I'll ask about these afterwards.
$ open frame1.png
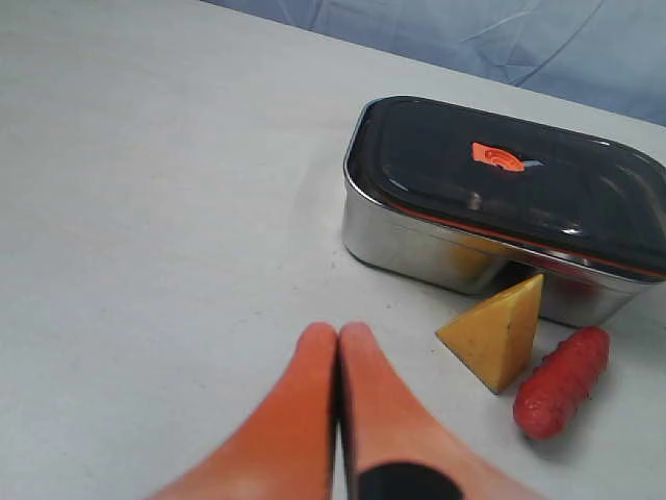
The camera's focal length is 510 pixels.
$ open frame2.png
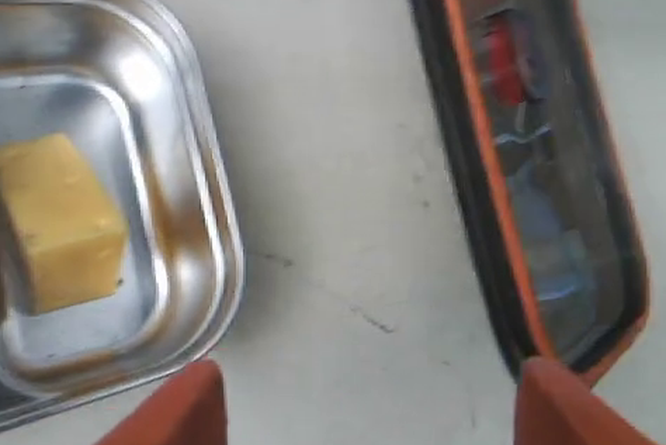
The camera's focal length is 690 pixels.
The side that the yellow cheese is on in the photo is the left.
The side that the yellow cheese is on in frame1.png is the right.
